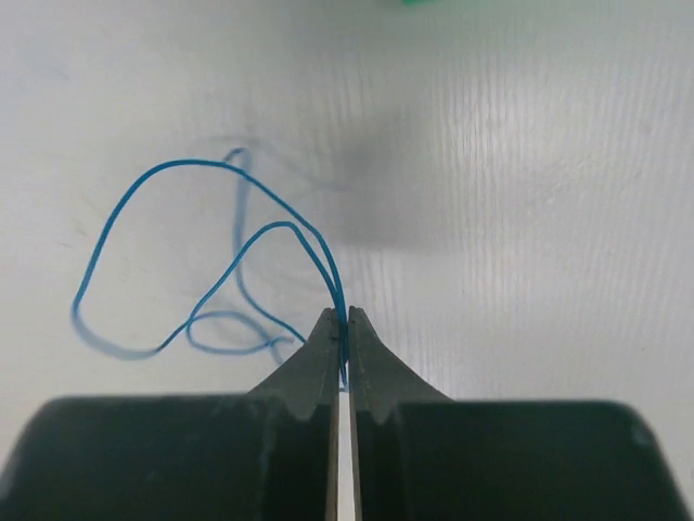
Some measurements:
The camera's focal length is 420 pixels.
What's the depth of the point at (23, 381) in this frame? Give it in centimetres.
approx. 24.7 centimetres

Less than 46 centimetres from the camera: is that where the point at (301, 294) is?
yes

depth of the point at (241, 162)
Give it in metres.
approx. 0.182 metres

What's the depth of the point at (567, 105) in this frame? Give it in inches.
approx. 6.2 inches

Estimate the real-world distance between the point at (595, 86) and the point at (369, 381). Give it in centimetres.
approx. 14.3 centimetres

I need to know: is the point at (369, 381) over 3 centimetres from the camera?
yes

